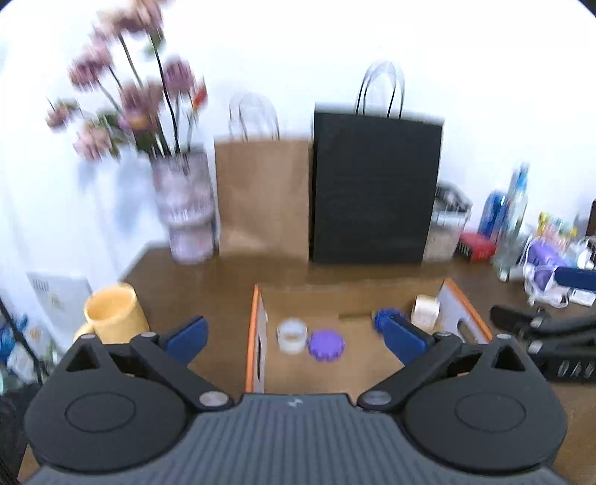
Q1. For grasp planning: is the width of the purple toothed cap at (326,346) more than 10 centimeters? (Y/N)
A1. N.

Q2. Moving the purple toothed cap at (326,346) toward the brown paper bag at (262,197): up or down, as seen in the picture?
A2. Up.

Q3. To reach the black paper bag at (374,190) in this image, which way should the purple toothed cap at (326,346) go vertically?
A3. Up.

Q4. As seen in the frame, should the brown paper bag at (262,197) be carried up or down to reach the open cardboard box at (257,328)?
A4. Down.

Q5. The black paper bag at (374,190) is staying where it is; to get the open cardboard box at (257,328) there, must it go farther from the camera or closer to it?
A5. Farther.

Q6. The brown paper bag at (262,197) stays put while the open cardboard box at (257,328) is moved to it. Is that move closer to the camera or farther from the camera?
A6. Farther.

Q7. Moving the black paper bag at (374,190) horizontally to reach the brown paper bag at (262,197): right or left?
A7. Left.

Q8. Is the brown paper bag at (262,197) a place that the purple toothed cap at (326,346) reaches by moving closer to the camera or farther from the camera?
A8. Farther.

